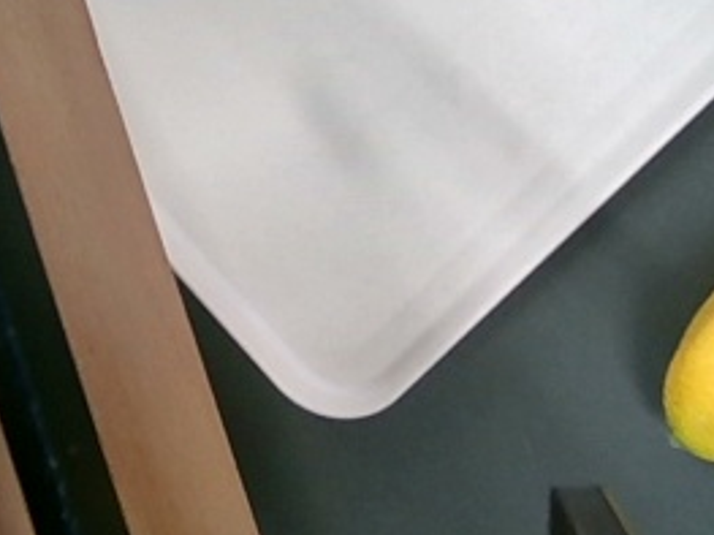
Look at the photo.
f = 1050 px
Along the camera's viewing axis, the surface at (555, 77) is 37 cm out.
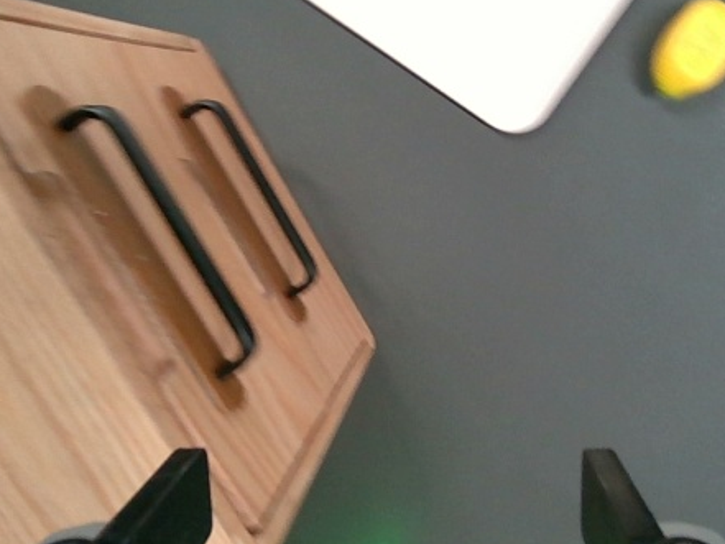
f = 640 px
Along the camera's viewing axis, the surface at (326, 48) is 58 cm out.
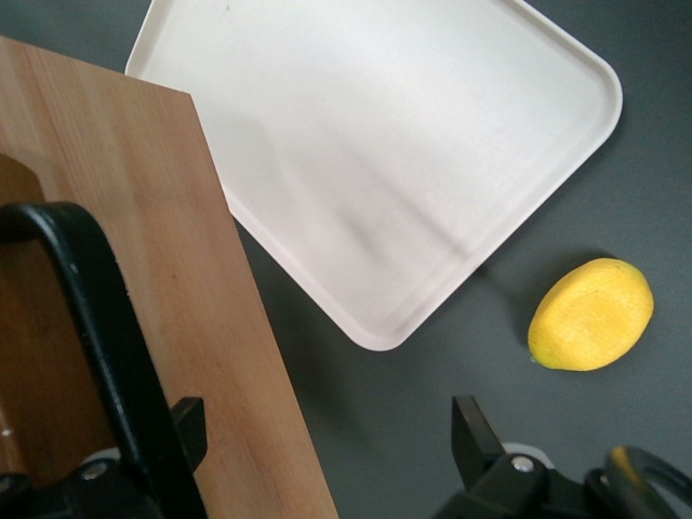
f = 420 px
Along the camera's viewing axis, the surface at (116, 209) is 17 cm out.
